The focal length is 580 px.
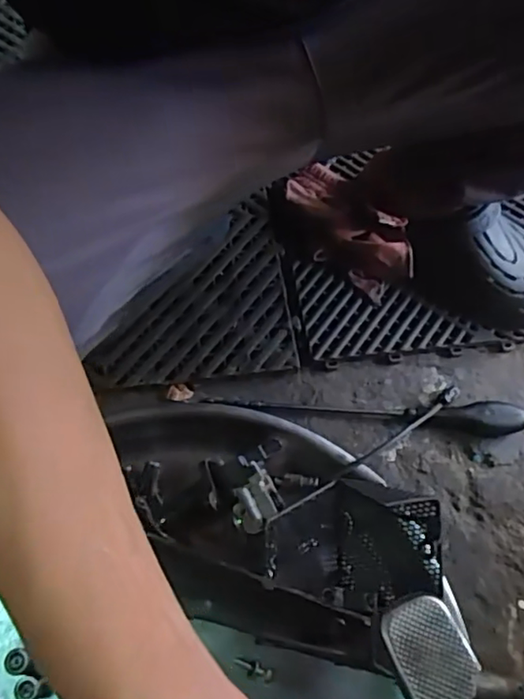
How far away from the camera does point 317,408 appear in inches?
24.92

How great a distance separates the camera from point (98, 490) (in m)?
0.212

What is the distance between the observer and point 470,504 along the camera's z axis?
23.97 inches

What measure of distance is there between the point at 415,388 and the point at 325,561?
0.217m

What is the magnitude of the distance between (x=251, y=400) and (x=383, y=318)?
17.8 centimetres

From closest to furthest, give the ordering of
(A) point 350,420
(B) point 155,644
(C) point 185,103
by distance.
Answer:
(B) point 155,644, (C) point 185,103, (A) point 350,420

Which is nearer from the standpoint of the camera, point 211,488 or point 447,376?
point 211,488

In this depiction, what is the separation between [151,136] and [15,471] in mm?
280

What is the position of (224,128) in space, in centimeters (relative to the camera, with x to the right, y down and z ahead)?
(-2.8, -15.9, 42.3)

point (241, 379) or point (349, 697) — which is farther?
point (241, 379)

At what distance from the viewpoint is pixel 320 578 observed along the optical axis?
1.802 feet

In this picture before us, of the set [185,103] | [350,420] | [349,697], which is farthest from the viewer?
[350,420]

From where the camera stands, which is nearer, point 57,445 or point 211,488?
point 57,445

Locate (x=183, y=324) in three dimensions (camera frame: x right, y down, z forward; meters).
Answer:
(-0.088, -0.028, 0.643)

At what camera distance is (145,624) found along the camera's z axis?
194mm

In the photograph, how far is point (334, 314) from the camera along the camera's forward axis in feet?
2.187

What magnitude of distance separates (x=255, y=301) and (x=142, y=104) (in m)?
0.292

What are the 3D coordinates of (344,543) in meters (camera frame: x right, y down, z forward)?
(0.078, 0.184, 0.555)

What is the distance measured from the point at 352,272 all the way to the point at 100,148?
375mm

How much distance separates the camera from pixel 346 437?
62.3cm

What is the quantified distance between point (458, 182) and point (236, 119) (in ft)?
0.909

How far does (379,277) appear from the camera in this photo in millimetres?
684

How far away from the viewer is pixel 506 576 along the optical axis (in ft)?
1.883
